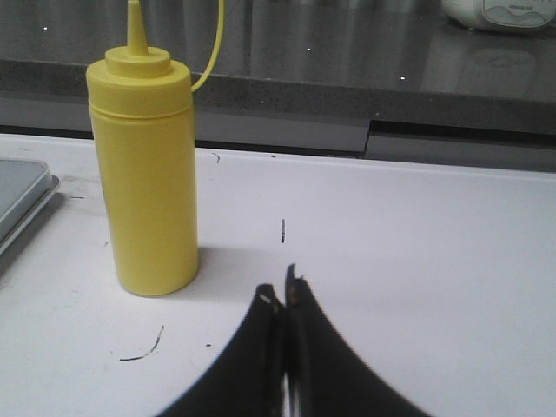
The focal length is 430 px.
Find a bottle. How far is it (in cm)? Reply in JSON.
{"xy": [148, 169], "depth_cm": 26.5}
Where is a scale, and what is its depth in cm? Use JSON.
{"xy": [22, 195], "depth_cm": 35.9}
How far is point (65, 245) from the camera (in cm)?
36.5
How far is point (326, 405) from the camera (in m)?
0.062
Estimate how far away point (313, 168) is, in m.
0.519
